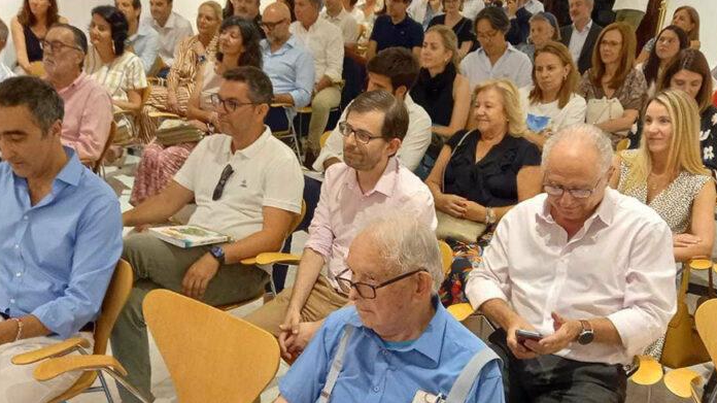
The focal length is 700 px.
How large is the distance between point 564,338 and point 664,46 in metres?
3.92

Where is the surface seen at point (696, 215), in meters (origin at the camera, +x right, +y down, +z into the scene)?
(1.49, 0.07, 3.16)

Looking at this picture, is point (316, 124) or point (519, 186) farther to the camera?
point (316, 124)

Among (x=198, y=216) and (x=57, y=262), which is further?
(x=198, y=216)

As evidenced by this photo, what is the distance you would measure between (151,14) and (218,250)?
201 inches

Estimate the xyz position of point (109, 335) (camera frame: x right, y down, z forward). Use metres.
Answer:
(-0.93, 0.50, 2.55)

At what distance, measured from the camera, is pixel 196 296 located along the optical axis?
2.94 metres

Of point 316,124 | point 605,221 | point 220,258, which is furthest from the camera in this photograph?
point 316,124

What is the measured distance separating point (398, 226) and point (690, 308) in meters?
3.13

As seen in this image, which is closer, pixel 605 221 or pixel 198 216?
pixel 605 221

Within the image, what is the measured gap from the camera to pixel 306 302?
2843mm

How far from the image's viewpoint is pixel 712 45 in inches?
374

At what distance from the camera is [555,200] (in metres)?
2.26

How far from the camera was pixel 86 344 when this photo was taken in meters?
2.35

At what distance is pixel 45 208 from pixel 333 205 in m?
1.11

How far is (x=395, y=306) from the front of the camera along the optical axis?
5.44 feet

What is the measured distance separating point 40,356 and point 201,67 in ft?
12.2

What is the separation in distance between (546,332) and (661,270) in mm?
409

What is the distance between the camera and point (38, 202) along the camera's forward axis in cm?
246

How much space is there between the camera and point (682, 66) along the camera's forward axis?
13.6ft

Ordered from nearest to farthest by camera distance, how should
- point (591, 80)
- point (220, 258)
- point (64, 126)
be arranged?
point (220, 258) → point (64, 126) → point (591, 80)

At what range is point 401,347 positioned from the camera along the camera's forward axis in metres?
1.69

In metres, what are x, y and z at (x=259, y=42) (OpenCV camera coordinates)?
(-0.69, -1.10, 4.85)
